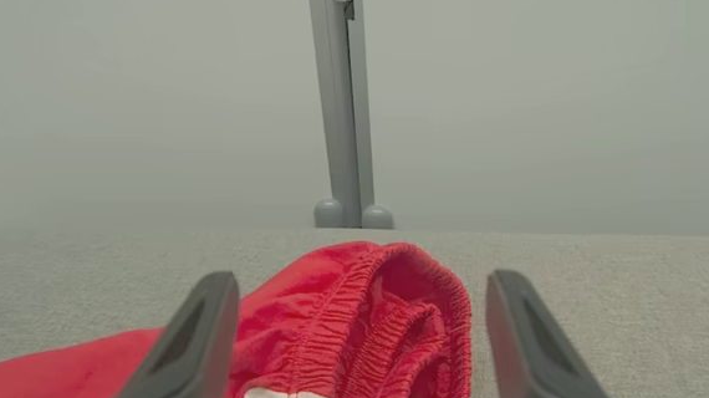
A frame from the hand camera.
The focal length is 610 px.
- Range to the spot at (332, 304), in cm?
= 24.9
- What depth does the camera see the spot at (641, 222) at, in cm?
= 71.1
- Is the spot at (370, 112) or is the spot at (23, 171) the farther one from the camera?
= spot at (23, 171)
- Estimate the true distance between the spot at (370, 112) and the spot at (110, 210). (in cm)
= 41.9
- Which is at less depth: the spot at (110, 210) or the spot at (617, 178)?
= spot at (617, 178)
- Report the depth value at the spot at (18, 188). (in cm)
= 89.6
